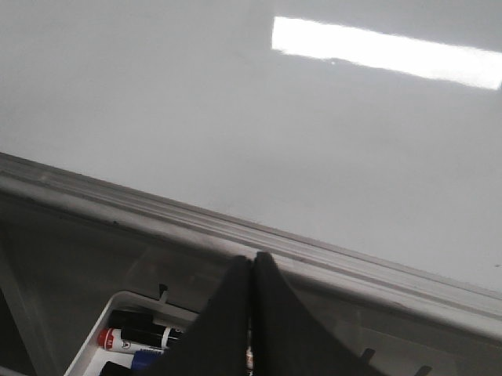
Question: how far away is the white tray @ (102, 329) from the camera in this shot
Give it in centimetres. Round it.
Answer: 28 centimetres.

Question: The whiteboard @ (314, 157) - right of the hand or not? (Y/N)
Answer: Y.

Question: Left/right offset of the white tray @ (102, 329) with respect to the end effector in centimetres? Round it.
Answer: 11 centimetres to the left.

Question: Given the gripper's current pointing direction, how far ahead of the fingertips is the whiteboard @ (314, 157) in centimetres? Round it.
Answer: 10 centimetres.

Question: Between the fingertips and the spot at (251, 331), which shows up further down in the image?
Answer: The spot at (251, 331).

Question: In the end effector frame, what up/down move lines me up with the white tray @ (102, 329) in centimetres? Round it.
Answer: 13 centimetres down.

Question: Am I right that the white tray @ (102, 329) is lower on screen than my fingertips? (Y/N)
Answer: Y.

